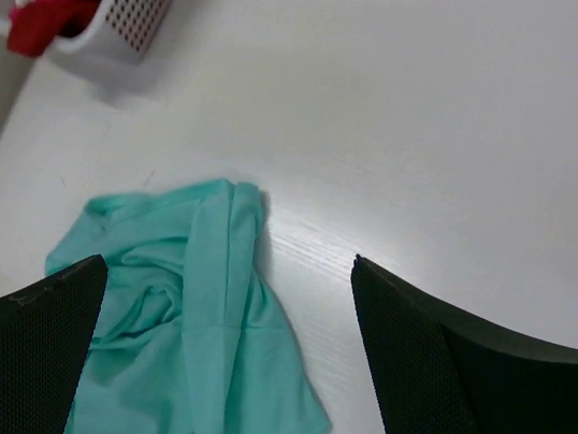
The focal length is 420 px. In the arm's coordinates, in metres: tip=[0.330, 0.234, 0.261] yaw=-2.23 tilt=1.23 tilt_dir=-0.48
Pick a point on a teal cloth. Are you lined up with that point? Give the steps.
Teal cloth: pixel (194, 386)
Spot straight below the gripper: (373, 314)
Error right in the image ≈ -0.149 m
Error up in the image ≈ -0.058 m
Image right, in the arm's axes = (cos(yaw), sin(yaw)) = (cos(-2.23), sin(-2.23)) = (-0.612, -0.790)
Image up, in the arm's axes = (-sin(yaw), cos(yaw)) = (0.790, -0.612)
Move = error right × image right + error up × image up = -0.149 × (-0.612, -0.790) + (-0.058) × (0.790, -0.612) = (0.045, 0.153) m
Target = tip + move = (0.330, 0.234) + (0.045, 0.153) = (0.375, 0.387) m
Distance to move = √(0.045² + 0.153²) = 0.159 m
Lined up (within 0.02 m)? 0.159 ≥ 0.02, so no
